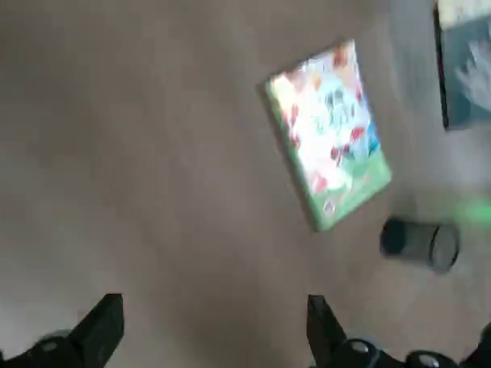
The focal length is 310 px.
**Question:** Q: lateral offset of the colourful book located at (321, 109) from the end effector's fingertips. Give it in millimetres. Reply in plain English.
**Answer:** I'd say 134 millimetres to the right.

